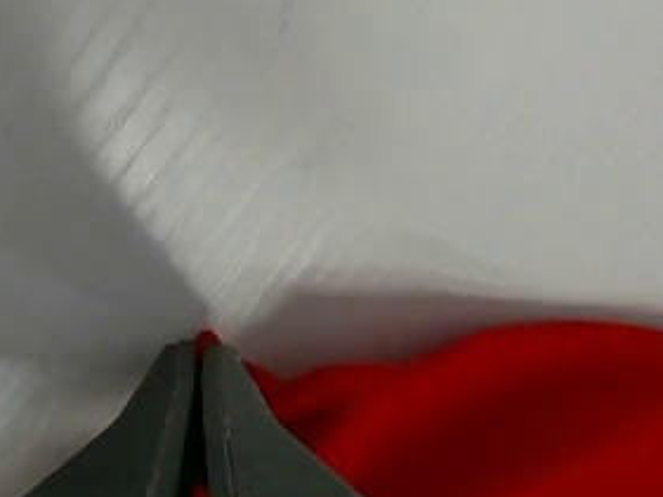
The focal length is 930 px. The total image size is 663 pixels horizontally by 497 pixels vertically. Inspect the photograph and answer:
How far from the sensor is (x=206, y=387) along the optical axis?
12.0 cm

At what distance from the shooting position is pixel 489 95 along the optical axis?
0.502ft

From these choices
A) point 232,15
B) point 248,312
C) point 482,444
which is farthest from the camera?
point 482,444

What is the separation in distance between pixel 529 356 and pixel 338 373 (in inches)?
1.54

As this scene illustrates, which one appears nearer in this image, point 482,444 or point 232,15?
point 232,15

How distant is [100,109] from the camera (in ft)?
0.40

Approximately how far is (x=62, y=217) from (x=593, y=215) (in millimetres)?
99

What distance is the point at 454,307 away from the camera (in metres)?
0.17

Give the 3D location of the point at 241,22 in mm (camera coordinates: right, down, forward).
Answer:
(-12, -31, 127)

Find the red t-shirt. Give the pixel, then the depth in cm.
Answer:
[581, 429], 18.8 cm

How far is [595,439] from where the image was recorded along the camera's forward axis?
19.1 cm

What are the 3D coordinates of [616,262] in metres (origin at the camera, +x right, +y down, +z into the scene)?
(0.055, 0.003, 0.188)

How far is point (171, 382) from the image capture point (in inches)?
4.73

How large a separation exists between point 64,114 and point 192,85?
0.02m

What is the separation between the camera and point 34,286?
130 mm

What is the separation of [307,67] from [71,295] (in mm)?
48

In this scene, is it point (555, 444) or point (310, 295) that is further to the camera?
point (555, 444)

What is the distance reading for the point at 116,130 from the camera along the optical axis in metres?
0.12
